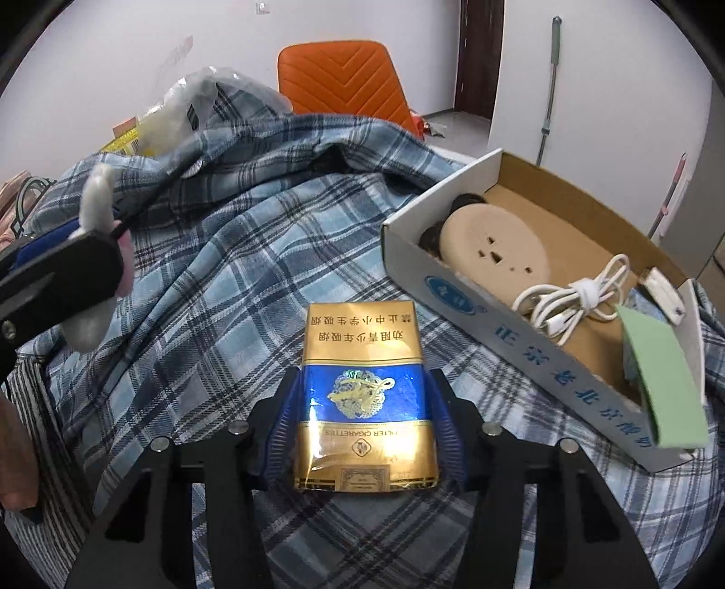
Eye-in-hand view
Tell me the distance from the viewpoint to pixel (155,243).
193 mm
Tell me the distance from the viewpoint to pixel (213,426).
117 mm
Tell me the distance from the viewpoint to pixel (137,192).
155 mm
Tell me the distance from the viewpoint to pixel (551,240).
195 mm
